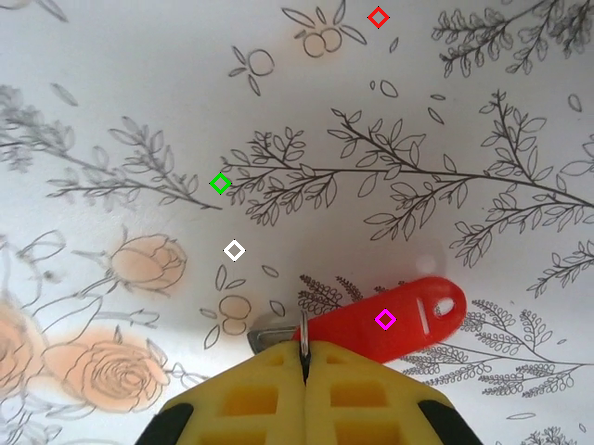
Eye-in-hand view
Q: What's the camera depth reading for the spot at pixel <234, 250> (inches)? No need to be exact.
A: Approx. 4 inches.
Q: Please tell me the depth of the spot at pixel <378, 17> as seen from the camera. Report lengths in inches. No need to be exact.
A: Approx. 3 inches.
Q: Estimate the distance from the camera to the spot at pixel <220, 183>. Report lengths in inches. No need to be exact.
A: Approx. 4 inches.
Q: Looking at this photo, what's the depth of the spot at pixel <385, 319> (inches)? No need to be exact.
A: Approx. 4 inches.
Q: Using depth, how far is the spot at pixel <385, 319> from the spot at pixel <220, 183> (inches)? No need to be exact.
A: Approx. 2 inches.
